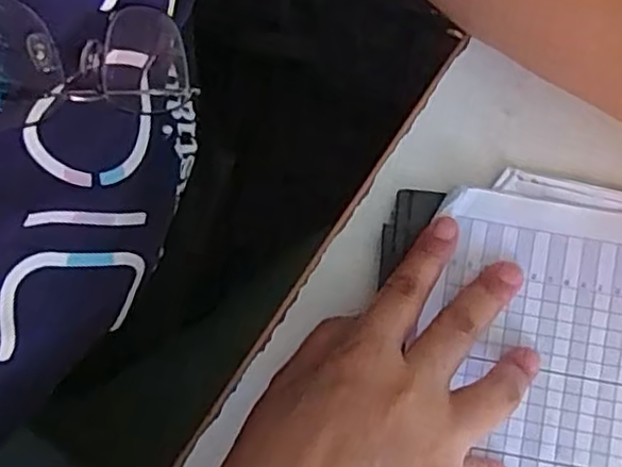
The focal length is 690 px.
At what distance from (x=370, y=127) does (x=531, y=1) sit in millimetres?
196

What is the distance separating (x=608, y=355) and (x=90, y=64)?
0.259 m

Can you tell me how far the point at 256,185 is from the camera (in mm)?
470

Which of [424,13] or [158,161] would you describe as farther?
[424,13]

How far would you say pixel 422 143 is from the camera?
0.348 metres

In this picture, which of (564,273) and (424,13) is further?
(424,13)

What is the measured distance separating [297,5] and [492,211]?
28.2 cm

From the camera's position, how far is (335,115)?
473mm

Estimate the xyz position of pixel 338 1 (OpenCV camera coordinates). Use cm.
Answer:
(2.2, -18.5, 54.0)

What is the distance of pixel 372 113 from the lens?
47.1 centimetres

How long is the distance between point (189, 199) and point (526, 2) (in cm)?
24.9

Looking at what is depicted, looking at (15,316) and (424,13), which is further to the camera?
(424,13)

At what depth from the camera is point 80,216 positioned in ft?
0.964

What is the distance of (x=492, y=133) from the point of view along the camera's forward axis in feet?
1.117

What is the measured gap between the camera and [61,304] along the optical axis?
297 millimetres

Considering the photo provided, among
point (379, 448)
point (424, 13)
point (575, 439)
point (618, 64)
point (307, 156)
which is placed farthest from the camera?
point (424, 13)

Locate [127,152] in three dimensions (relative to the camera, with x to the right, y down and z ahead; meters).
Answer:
(-0.083, -0.037, 0.314)

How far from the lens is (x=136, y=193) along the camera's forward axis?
1.059 ft

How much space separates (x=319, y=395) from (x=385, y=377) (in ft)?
0.086

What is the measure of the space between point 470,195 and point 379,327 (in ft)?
0.280

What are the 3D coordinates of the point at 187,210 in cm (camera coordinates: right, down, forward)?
(-8.1, -1.6, 45.6)

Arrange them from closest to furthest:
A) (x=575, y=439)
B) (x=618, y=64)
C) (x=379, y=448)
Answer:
(x=379, y=448) < (x=618, y=64) < (x=575, y=439)

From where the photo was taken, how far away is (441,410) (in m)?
0.263
